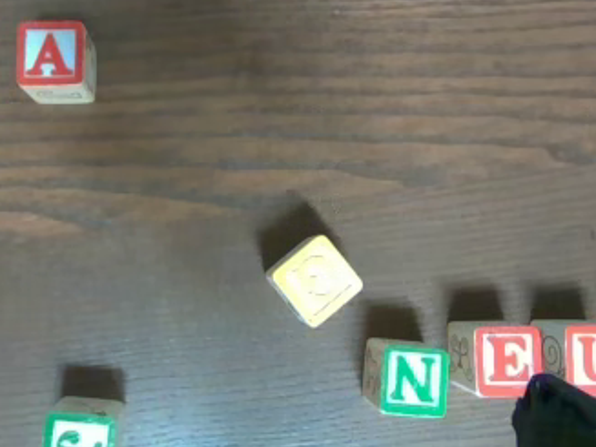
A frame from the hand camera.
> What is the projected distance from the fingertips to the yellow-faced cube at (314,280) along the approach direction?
Around 148 millimeters to go.
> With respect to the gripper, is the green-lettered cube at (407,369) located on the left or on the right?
Going by the photo, right.
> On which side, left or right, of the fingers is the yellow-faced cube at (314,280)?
Confirmed: right.
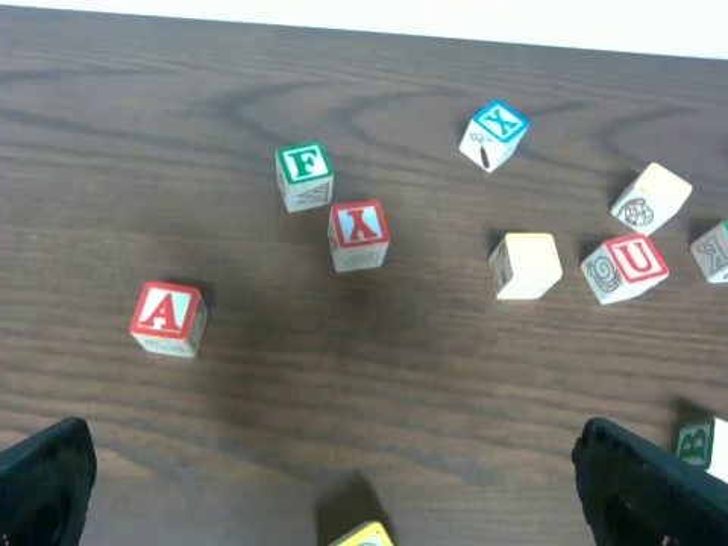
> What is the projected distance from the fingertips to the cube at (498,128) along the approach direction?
Around 273 millimeters to go.
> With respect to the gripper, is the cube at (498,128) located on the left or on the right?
Going by the photo, right.
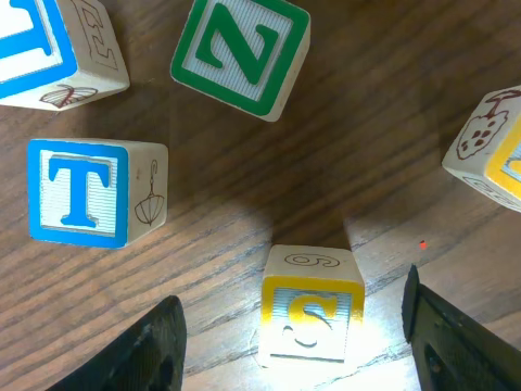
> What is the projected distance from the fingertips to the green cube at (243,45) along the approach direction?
Around 27 millimeters to go.
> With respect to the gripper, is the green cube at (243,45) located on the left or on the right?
Going by the photo, left.
